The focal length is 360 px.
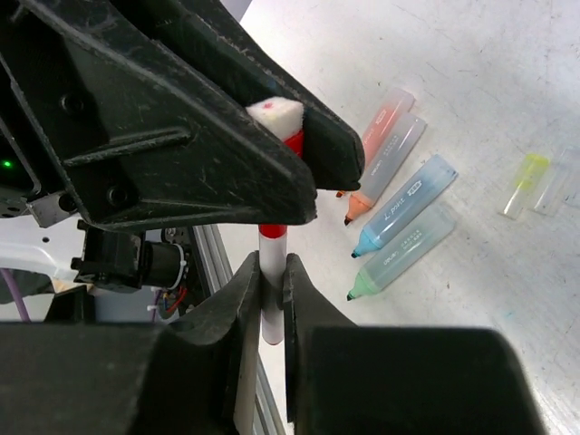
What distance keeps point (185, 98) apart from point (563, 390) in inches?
8.97

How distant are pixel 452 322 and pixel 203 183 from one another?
0.671ft

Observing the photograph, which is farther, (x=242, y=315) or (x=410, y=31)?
(x=410, y=31)

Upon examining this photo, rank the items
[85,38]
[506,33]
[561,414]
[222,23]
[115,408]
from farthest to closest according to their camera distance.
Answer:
[506,33] > [561,414] > [222,23] > [85,38] > [115,408]

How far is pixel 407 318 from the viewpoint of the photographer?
0.255m

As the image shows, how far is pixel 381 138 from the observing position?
0.289m

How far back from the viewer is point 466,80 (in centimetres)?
25.9

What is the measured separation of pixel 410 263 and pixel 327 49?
258 mm

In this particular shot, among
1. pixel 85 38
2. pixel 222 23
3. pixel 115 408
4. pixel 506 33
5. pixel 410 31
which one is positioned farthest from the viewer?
pixel 410 31

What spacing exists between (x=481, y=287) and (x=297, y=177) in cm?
19.5

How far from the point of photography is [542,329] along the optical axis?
19.5 centimetres

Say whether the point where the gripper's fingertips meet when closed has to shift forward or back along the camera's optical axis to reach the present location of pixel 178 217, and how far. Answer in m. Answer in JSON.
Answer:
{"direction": "back", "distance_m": 0.047}

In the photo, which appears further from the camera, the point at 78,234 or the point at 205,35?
the point at 78,234

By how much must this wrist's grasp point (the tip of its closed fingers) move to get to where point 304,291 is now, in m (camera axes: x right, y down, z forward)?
(0.010, 0.003, -0.048)

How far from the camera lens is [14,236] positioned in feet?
1.188

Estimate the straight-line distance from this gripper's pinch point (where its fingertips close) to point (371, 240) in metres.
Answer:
0.145

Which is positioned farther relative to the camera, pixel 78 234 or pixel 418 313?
pixel 78 234

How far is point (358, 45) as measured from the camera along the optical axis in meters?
0.351

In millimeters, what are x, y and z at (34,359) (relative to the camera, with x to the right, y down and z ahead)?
(-24, 13, 32)

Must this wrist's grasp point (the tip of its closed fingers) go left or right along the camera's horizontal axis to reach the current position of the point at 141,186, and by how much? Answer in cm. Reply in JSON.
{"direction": "left", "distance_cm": 4.0}

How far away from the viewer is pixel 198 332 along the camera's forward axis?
71 mm

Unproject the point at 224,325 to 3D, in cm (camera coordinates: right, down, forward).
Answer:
(-1.4, 2.2, 7.7)

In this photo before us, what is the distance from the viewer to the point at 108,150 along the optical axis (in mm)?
101

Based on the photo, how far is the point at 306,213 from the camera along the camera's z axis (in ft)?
0.268

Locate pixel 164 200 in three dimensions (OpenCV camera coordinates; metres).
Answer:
(-0.038, -0.007, 0.108)

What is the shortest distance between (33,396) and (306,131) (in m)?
0.074

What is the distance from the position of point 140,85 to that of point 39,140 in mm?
55
